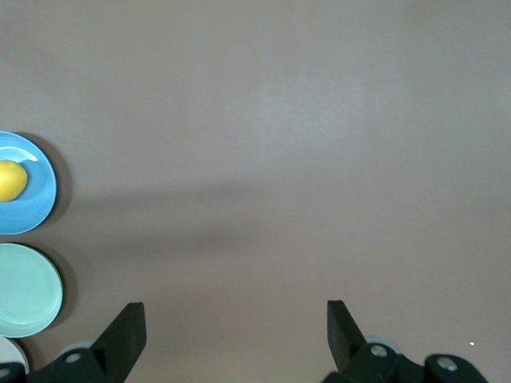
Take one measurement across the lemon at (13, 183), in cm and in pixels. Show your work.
True size ≈ 6.8 cm
Edges: (13, 161), (13, 199)
Size in the image = 199 − 161 = 38 px
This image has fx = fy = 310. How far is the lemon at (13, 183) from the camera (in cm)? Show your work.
Distance = focal length × true size ÷ size in the image = 310 × 6.8 ÷ 38 = 55.5 cm
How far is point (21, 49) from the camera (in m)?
0.571
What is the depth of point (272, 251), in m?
0.625
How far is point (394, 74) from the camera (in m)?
0.578
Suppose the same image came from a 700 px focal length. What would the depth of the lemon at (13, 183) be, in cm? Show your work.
Distance = focal length × true size ÷ size in the image = 700 × 6.8 ÷ 38 = 125.3 cm
